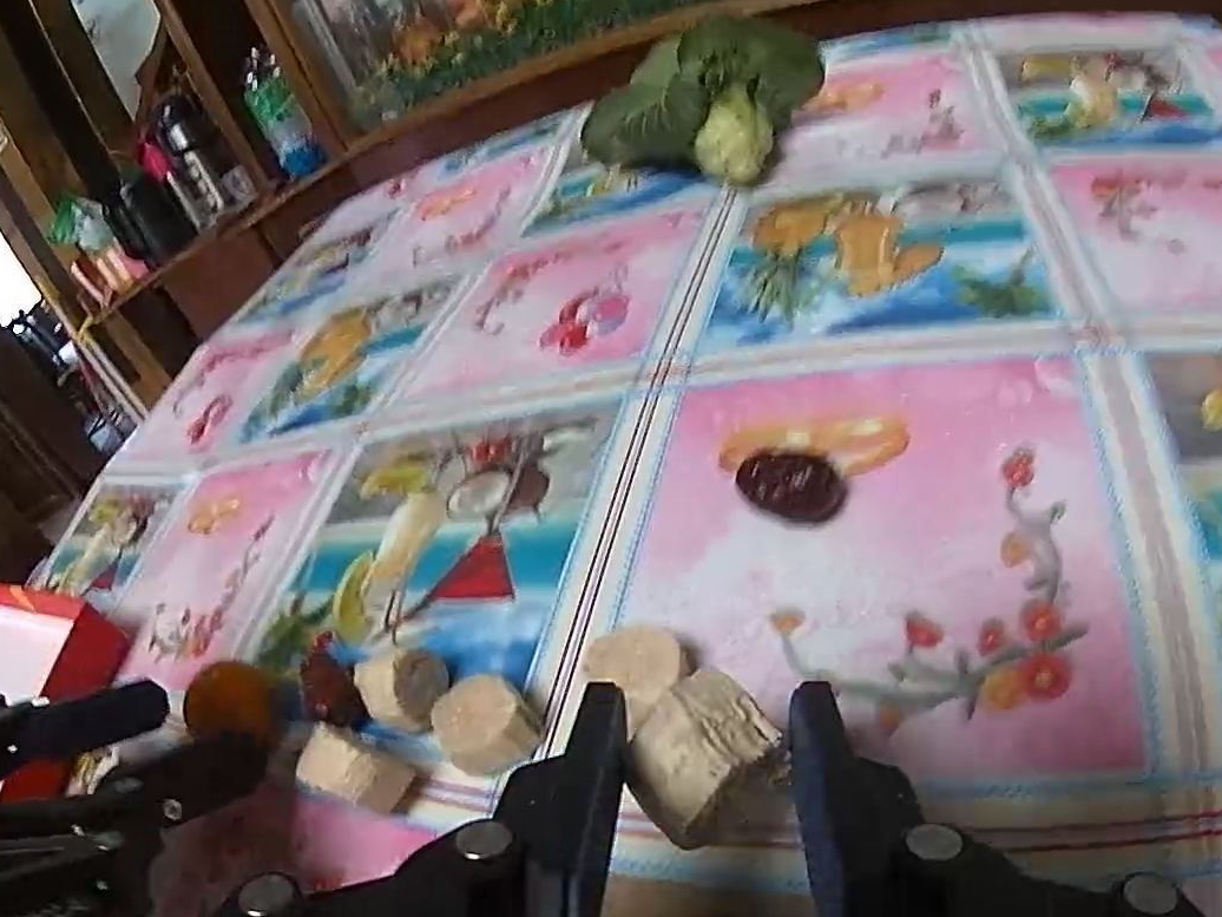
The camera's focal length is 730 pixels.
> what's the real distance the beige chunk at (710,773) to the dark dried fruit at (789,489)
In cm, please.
The beige chunk at (710,773) and the dark dried fruit at (789,489) are 8.8 cm apart.
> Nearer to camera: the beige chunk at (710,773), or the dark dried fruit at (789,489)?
The beige chunk at (710,773) and the dark dried fruit at (789,489) differ in depth, and the closer of them is the beige chunk.
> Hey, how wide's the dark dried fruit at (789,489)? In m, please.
The real-world width of the dark dried fruit at (789,489) is close to 0.018 m.
